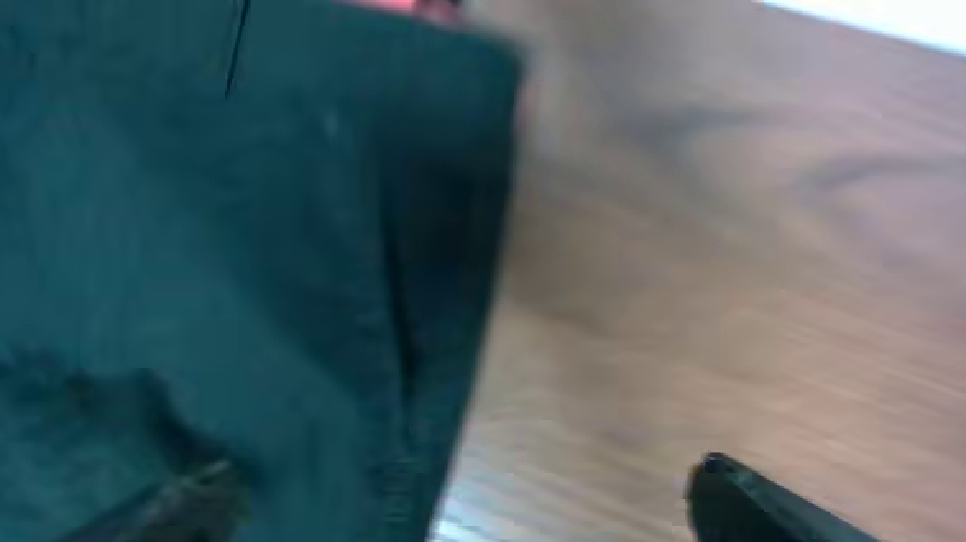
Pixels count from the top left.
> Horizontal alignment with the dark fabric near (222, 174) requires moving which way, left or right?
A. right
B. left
B
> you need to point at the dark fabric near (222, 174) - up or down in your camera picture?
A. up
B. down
A
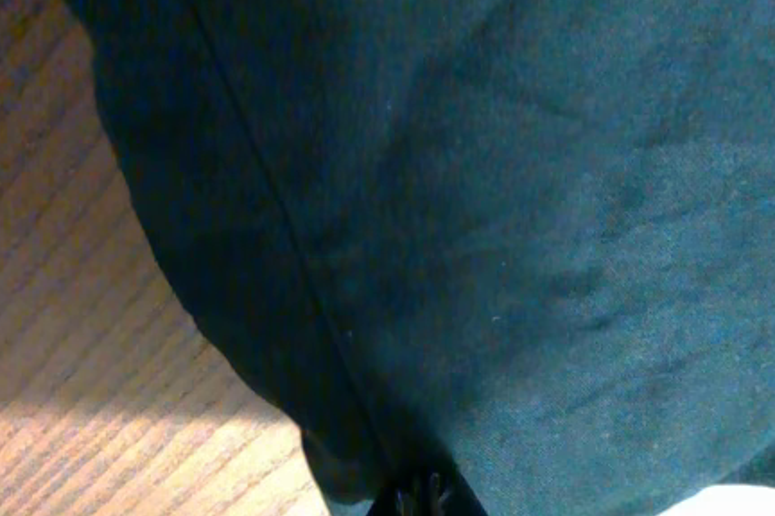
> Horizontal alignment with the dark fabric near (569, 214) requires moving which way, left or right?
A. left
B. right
B
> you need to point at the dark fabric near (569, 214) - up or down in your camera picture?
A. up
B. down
A
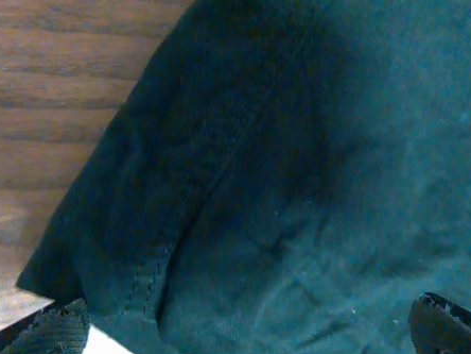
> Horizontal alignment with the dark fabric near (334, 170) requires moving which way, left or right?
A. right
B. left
A
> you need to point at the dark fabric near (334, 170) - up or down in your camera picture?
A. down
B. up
B
